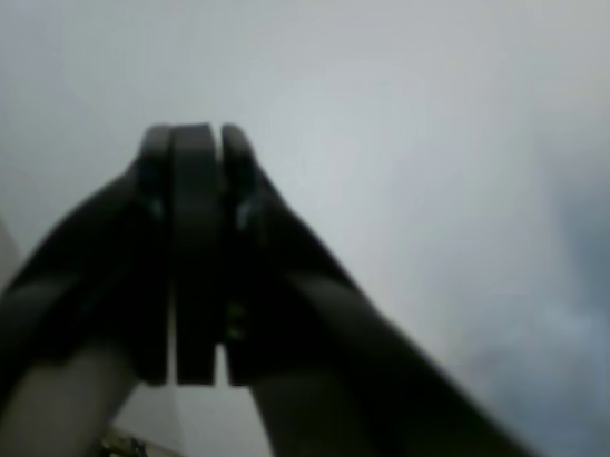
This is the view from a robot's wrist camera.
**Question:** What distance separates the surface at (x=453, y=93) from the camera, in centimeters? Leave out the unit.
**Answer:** 23.2

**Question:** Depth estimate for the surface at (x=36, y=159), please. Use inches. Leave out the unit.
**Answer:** 6.9

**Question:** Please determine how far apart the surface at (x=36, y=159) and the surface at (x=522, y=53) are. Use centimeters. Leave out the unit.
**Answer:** 18.3

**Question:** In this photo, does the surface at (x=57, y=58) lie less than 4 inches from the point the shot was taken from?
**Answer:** No.

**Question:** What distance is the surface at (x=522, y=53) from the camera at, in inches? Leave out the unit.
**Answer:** 9.7

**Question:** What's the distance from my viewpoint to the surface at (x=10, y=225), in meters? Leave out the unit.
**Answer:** 0.171

